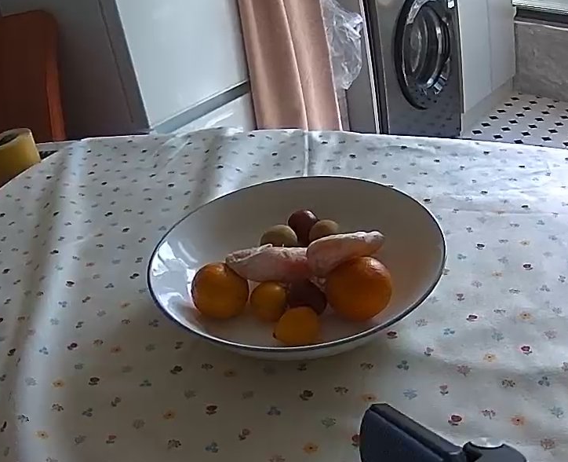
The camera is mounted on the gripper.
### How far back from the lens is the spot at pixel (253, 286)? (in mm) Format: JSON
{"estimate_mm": 394}

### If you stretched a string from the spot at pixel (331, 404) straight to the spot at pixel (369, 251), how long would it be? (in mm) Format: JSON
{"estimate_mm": 104}

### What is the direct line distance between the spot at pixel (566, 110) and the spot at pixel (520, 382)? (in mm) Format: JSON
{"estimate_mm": 2577}

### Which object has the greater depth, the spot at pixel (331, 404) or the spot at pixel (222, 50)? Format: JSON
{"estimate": "spot at pixel (222, 50)"}

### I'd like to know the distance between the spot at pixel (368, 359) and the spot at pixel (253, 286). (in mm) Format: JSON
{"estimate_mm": 93}

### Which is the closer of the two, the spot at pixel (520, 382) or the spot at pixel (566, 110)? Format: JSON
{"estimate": "spot at pixel (520, 382)"}

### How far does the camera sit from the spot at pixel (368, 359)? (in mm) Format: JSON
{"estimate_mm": 356}

